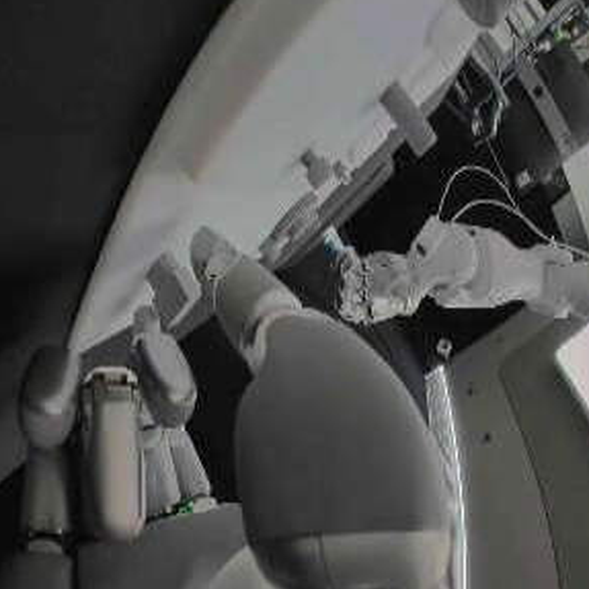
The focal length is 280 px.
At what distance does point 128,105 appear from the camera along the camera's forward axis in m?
0.061

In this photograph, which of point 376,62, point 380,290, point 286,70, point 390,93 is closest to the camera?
point 286,70

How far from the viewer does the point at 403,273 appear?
17.38 inches

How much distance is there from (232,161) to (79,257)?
0.065m

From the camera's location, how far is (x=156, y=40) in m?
0.055

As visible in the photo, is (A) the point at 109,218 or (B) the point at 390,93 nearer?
(A) the point at 109,218

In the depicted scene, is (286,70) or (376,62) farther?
(376,62)

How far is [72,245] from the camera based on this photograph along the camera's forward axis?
0.076 m

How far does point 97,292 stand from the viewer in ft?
0.322

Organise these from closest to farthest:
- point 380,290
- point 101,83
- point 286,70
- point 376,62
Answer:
point 101,83 < point 286,70 < point 376,62 < point 380,290

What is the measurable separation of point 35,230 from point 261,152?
0.080m

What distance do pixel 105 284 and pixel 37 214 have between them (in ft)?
0.161

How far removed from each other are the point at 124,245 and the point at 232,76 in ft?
0.211

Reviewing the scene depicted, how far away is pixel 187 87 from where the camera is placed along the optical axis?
2.72 inches

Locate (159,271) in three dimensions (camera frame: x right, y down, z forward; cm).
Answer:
(-6.5, -1.0, 12.4)

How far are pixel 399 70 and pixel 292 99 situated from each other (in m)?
0.104

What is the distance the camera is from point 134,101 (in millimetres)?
62

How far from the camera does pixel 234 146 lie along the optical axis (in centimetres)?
8.1

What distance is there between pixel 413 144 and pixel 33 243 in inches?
7.58

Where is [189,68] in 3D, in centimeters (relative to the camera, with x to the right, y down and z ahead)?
(-2.7, -5.5, 6.9)

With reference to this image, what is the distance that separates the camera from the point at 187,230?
13.0cm

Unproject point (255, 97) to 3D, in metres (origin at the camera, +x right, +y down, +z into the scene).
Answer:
(-0.008, -0.043, 0.070)
